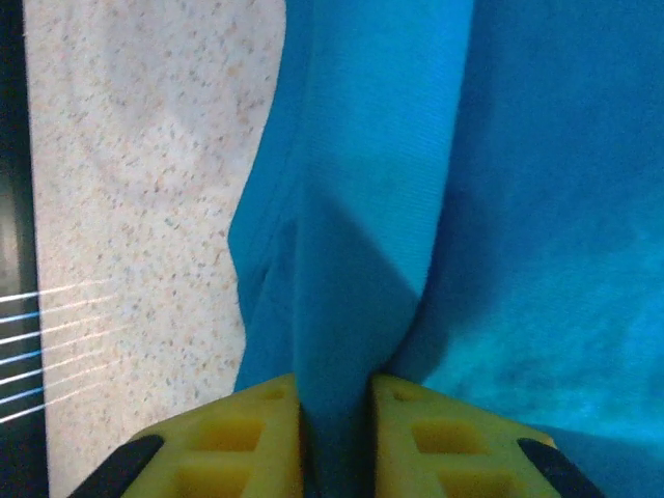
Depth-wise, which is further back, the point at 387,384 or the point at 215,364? The farther one is the point at 215,364.
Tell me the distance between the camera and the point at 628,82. 8.1 cm.
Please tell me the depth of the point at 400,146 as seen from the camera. 8.4 cm or so.
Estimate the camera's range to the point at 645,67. Somewhere near 7.9 cm.
